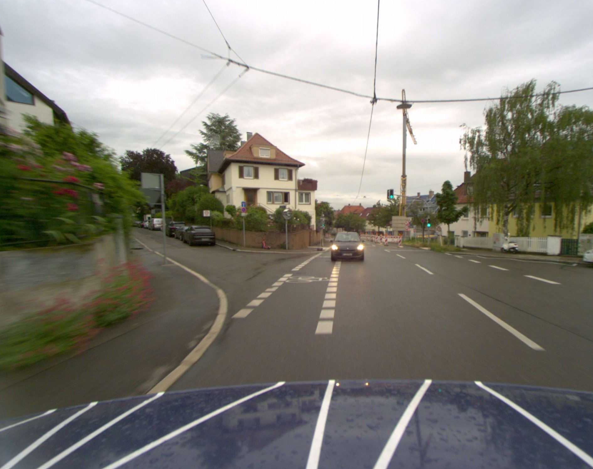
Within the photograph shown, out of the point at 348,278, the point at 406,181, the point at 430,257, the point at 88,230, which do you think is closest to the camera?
the point at 88,230

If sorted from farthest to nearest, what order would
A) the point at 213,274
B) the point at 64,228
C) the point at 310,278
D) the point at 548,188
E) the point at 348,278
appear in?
the point at 548,188, the point at 213,274, the point at 310,278, the point at 348,278, the point at 64,228

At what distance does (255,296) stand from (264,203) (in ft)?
90.3

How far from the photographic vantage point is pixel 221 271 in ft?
39.2

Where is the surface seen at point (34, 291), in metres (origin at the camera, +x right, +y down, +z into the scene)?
(-3.53, 0.78, 4.40)

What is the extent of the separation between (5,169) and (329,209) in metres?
47.4

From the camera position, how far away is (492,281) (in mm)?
7798

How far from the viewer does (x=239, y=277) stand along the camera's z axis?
10474 millimetres

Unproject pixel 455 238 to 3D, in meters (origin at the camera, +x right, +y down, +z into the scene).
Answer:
(19.32, 0.49, 32.11)

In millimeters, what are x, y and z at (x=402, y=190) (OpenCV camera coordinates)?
(17641, -7215, 44829)

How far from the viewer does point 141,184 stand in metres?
12.0

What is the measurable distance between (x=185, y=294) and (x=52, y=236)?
3.41 m

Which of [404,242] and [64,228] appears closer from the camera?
[64,228]

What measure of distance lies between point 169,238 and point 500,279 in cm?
3080

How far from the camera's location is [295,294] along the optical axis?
24.2ft

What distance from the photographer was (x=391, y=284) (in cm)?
764

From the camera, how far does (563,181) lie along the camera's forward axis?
17.0 m

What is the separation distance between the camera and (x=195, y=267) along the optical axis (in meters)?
13.3

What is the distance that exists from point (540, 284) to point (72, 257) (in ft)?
35.2

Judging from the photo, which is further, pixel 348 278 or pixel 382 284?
pixel 348 278

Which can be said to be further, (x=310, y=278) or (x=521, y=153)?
(x=521, y=153)

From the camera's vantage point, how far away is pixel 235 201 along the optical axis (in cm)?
3319

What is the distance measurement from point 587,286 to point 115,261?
42.1ft
